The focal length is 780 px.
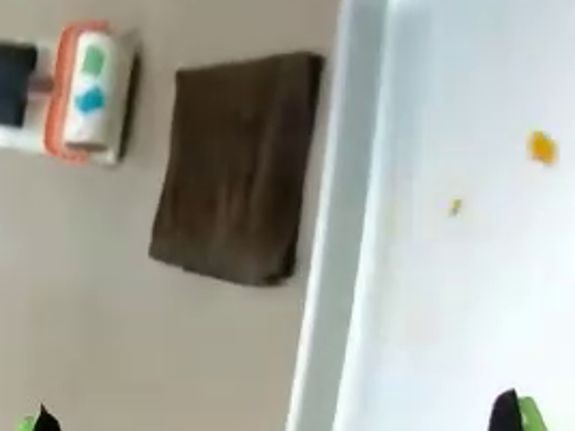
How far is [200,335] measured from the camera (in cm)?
57.1

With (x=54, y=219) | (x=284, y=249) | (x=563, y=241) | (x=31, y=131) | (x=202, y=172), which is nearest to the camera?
(x=563, y=241)

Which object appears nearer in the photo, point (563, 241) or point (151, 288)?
point (563, 241)

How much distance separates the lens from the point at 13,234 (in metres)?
0.835

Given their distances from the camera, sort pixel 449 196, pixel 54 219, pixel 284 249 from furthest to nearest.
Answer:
pixel 54 219
pixel 284 249
pixel 449 196

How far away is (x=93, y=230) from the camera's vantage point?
0.707 meters

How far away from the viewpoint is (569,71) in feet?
1.270

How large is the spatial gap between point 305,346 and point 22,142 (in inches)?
14.47

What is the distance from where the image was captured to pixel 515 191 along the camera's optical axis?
40.3 cm

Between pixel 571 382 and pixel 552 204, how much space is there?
88mm

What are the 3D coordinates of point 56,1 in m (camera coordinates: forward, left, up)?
(0.858, 0.262, 0.251)

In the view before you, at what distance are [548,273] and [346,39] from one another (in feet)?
0.624

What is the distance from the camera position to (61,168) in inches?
30.62

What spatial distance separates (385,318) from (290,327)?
78mm

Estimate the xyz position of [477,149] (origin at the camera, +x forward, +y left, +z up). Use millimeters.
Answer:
(424, -105, 36)

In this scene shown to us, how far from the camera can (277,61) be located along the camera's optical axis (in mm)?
545

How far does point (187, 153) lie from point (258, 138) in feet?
0.271

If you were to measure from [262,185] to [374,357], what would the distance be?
0.479 ft

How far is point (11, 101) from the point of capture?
25.45 inches

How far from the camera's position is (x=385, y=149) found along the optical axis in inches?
18.66

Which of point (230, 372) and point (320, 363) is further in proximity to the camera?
point (230, 372)

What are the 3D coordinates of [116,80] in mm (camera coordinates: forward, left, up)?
(682, 150, 121)

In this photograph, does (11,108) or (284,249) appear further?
(11,108)
